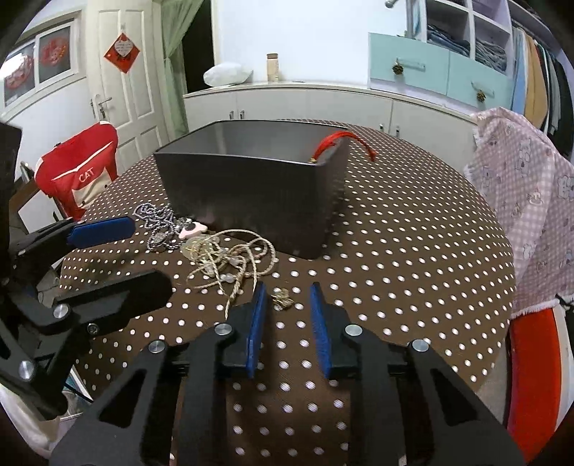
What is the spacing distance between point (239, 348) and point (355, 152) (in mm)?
303

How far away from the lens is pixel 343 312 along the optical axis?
9.0 centimetres

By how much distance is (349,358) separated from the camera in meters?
0.064

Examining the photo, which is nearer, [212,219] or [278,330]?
[278,330]

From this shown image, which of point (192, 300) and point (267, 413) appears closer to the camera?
point (267, 413)

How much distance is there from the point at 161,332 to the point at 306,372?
8.5cm

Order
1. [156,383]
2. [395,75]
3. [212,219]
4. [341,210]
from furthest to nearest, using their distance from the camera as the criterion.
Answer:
[395,75], [341,210], [212,219], [156,383]

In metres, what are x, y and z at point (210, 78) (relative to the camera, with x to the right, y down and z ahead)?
(-0.492, -1.011, 1.116)

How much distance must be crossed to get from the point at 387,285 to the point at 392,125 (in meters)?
0.888

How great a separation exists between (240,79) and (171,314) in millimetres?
1515

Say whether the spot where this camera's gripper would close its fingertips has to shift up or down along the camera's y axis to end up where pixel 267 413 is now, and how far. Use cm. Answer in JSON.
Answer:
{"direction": "down", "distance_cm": 4.6}

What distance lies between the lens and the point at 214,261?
0.469 feet

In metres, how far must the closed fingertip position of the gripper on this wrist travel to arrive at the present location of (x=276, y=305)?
0.010

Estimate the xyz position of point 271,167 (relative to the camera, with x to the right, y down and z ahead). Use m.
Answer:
(-0.008, -0.035, 0.114)

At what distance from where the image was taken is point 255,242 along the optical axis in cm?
15.8

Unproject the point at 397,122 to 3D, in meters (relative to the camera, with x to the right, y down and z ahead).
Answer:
(0.458, -0.464, 0.750)

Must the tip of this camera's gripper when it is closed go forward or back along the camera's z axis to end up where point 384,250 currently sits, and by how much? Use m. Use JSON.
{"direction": "forward", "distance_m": 0.022}

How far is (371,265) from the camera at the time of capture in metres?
0.142

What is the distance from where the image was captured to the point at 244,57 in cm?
116.3

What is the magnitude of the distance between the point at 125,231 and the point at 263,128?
0.153 metres

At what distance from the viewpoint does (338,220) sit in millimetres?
178

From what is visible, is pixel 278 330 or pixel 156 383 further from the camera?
pixel 278 330

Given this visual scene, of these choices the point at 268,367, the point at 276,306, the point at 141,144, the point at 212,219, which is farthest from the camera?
the point at 141,144

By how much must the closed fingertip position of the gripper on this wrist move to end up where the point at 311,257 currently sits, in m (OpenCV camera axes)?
(0.016, -0.021, 0.017)

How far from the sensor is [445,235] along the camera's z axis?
158mm

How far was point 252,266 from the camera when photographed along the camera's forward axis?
0.145 m

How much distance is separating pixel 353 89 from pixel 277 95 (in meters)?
0.350
